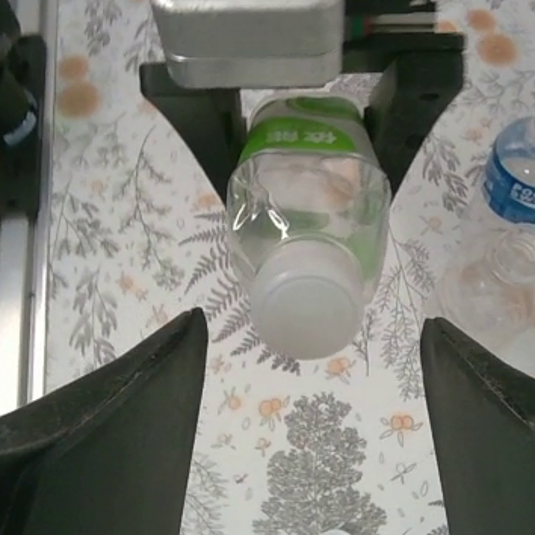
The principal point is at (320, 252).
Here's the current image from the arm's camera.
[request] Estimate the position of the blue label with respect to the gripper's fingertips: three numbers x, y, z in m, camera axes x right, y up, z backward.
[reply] (0.135, 0.054, -0.252)
